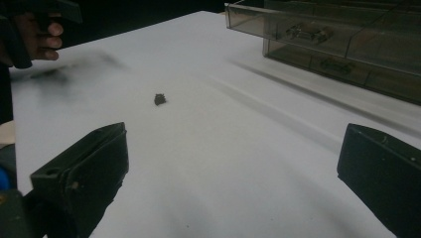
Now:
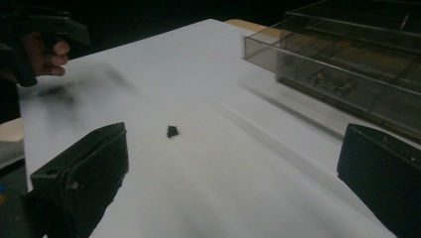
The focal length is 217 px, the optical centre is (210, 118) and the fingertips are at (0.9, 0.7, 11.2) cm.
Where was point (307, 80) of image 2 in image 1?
[286, 33]
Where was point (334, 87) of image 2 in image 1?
[310, 36]
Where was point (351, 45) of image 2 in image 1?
[330, 6]
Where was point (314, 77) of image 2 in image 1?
[292, 29]
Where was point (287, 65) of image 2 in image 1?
[268, 25]
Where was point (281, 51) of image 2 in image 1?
[260, 10]
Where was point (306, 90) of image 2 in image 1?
[292, 61]
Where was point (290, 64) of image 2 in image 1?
[271, 22]
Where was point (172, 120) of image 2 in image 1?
[160, 91]
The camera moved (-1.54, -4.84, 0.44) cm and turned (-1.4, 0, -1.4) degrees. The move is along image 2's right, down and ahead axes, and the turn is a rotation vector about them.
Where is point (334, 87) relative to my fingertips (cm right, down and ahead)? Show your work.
In image 1: (310, 36)
Lens distortion: small
Without the rotation = (310, 36) rotated by (1.4, 0, 1.4) degrees = (313, 32)
Disparity in y = 32 - 87 = -55 px
Pixels from centre = 32 - 118 = -86 px
Depth = (focal length * move down - pixels from centre * move ahead) / disparity = (217 * (-4.84) - (-86) * 0.44) / (-55) = (-1050.28 - (-37.84)) / (-55) = -1012.44 / (-55) = 18.4 cm
Right of the camera = (x - centre x) * depth / focal length = (334 - 210) * 18.4 / 217 = 10.5 cm
Down from the camera = (y - centre y) * depth / focal length = (87 - 118) * 18.4 / 217 = -2.6 cm
From the fingertips = (right, down, depth) - fingertips = (10.5, -2.6, 18.4) - (0.9, 0.7, 11.2) = (9.6, -3.3, 7.2) cm
Between the fingers? no
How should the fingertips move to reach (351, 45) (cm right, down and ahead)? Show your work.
In image 1: (330, 6)
Lens distortion: small
Without the rotation = (330, 6) rotated by (1.4, 0, 1.4) degrees = (334, 2)
Disparity in y = 2 - 45 = -43 px
Pixels from centre = 2 - 118 = -116 px
Depth = (focal length * move down - pixels from centre * move ahead) / disparity = (217 * (-4.84) - (-116) * 0.44) / (-43) = (-1050.28 - (-51.04)) / (-43) = -999.24 / (-43) = 23.2 cm
Right of the camera ~ 15.4 cm
Down from the camera ~ -8.0 cm
From the fingertips = (right, down, depth) - fingertips = (15.4, -8.0, 23.2) - (0.9, 0.7, 11.2) = (14.5, -8.7, 12.0) cm
Between the fingers? no
